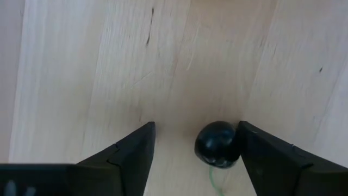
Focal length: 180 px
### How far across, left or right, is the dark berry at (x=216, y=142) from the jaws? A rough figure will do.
right 0.01m

